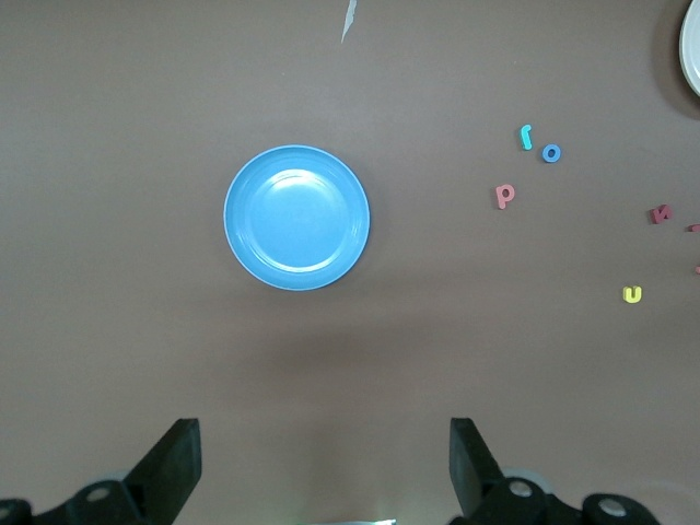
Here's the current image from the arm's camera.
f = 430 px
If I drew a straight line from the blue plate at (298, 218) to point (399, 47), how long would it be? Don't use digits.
twenty-seven centimetres
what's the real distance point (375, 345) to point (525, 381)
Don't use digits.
twenty-four centimetres
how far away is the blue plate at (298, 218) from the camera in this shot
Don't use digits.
sixty centimetres
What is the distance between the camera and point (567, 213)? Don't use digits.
sixty-one centimetres
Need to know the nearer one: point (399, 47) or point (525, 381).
point (399, 47)
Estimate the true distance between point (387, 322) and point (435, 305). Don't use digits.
eight centimetres
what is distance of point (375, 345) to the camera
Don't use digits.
sixty-four centimetres
